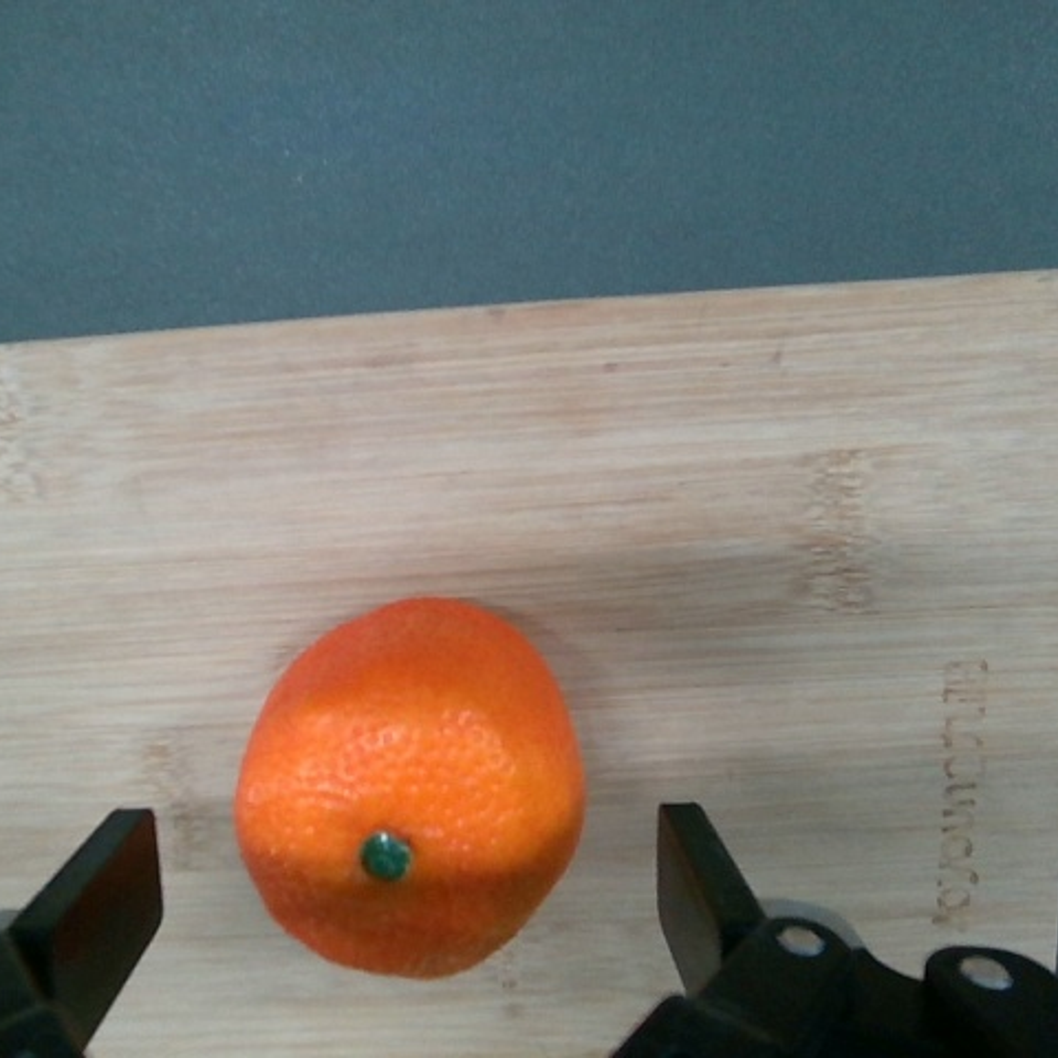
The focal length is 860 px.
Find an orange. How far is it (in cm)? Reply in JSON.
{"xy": [411, 799], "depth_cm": 14.5}
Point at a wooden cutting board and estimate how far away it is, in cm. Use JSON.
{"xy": [779, 523], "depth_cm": 18.9}
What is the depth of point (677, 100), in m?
0.185
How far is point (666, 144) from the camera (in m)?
0.186
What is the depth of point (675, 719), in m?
0.198
